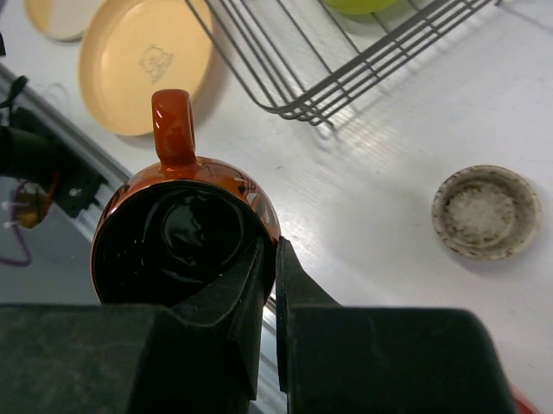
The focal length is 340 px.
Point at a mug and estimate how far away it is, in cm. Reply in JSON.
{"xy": [177, 224], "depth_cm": 16.4}
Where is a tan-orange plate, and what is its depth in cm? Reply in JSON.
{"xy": [144, 47], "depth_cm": 42.3}
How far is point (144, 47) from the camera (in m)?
0.423
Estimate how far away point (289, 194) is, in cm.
34.8
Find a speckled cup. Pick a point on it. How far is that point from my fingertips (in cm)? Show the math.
Where the fingertips would meet: pixel (271, 247), depth ~ 14.9 cm
Speckled cup: pixel (486, 209), depth ~ 27.9 cm
Ahead = object depth - fingertip depth = 27.9 - 14.9 = 13.0 cm
Right of the fingertips ~ 17.4 cm
Down from the fingertips ~ -1.5 cm
Straight-line distance = sqrt(ahead**2 + right**2 + down**2) = sqrt(13.0**2 + 17.4**2 + (-1.5)**2) = 21.8 cm
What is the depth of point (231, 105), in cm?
38.0
